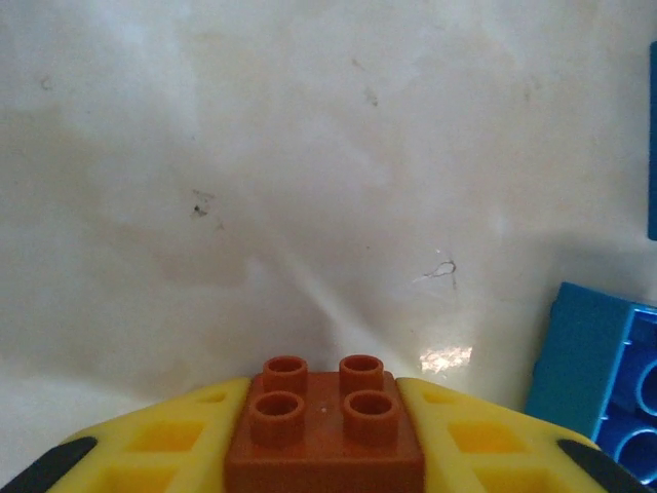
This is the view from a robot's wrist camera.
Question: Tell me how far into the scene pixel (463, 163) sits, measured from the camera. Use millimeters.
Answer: Close to 93 mm.

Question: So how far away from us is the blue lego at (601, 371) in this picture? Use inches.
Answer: The depth is 3.2 in.

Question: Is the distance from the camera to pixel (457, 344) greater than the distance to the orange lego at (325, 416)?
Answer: Yes

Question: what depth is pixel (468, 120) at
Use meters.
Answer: Pixel (468, 120) sits about 0.091 m away.

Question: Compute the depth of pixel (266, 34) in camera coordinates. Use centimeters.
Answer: That's 8.3 cm.

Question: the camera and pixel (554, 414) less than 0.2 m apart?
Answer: Yes

